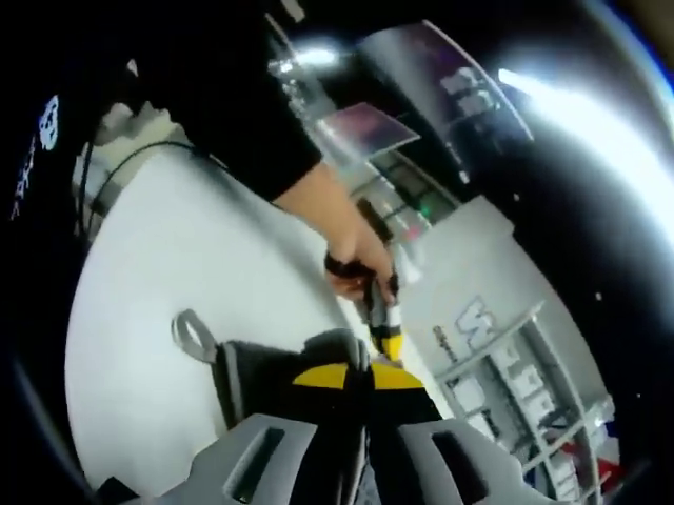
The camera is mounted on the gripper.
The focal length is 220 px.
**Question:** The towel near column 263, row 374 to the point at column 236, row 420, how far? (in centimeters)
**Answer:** 4 cm.

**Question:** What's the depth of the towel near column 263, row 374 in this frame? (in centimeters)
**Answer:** 13 cm.

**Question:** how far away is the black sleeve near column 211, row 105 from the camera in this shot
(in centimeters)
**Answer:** 16 cm.

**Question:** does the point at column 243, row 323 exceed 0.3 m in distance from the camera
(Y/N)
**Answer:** N.

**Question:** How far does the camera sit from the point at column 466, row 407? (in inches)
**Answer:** 73 in.

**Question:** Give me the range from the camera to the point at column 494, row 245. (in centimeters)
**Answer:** 284 cm.

